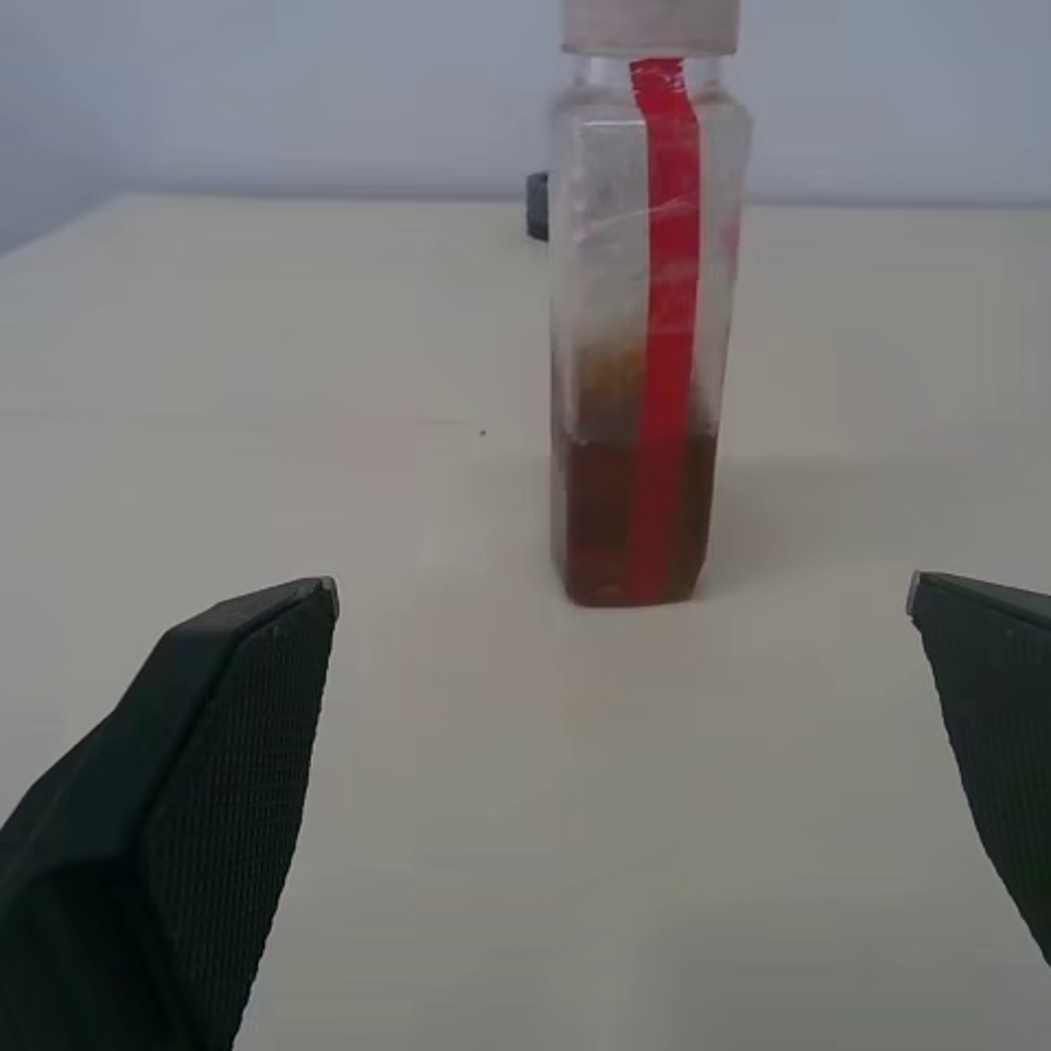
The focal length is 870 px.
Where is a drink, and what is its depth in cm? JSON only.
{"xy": [627, 509], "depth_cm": 22.7}
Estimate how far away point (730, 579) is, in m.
0.253
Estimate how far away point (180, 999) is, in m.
0.062
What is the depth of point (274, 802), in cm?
7.9
